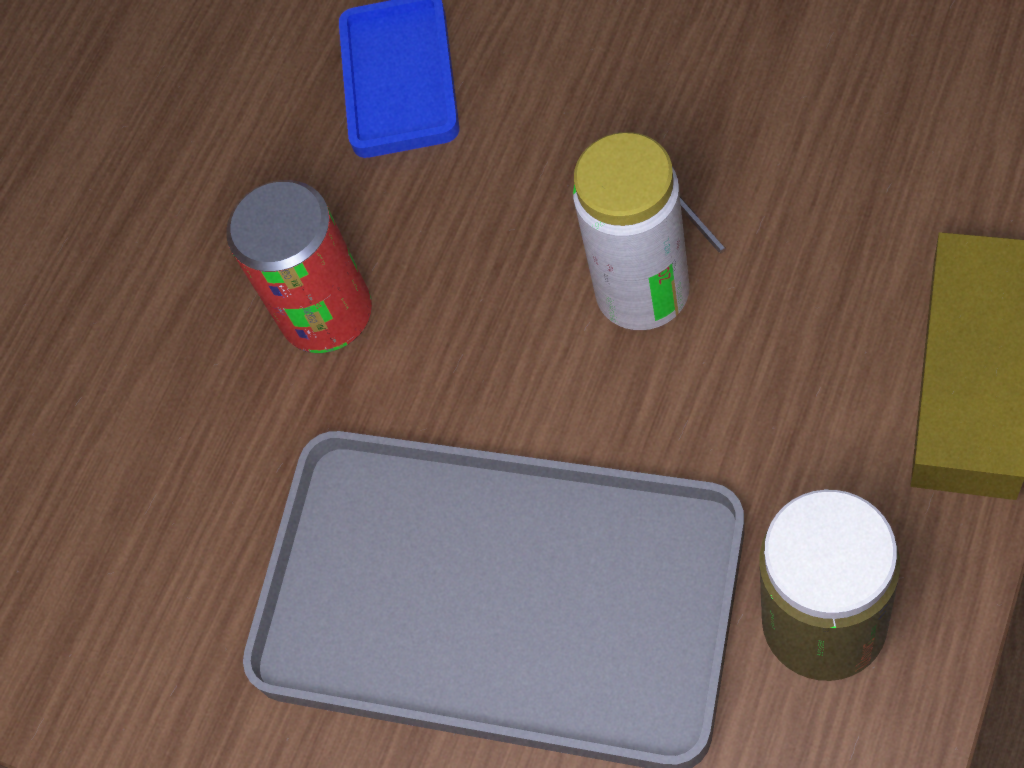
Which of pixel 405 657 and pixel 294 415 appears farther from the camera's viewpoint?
pixel 294 415

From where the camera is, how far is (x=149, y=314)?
110.3cm

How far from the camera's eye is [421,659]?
3.154 ft

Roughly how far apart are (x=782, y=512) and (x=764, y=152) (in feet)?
1.120

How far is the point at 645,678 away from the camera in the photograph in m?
0.935

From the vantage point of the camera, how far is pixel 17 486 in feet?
3.479

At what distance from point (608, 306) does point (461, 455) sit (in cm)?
13.6

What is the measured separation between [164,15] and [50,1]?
0.100 meters

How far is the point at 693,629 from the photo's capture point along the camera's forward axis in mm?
943

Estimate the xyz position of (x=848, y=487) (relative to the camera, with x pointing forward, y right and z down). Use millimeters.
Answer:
(969, 208, 64)

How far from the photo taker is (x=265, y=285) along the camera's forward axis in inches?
38.67

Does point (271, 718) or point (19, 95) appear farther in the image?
point (19, 95)

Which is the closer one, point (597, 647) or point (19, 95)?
point (597, 647)

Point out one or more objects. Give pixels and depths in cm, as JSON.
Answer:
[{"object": "tray", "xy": [501, 598], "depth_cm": 97.0}, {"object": "can", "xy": [299, 265], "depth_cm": 96.3}]

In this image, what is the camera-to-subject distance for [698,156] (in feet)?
3.571

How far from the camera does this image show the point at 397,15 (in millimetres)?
1179

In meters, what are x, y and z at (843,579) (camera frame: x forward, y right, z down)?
(0.809, 0.171, 0.101)

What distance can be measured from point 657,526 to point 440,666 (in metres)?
0.159
